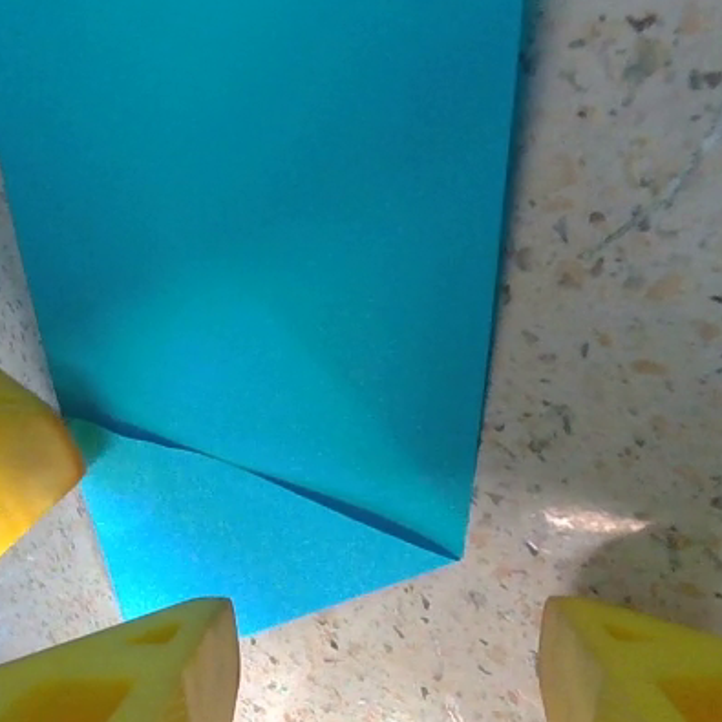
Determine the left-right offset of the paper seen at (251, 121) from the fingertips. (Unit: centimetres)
left: 2.0 cm
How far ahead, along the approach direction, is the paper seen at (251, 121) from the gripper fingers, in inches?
1.6 in
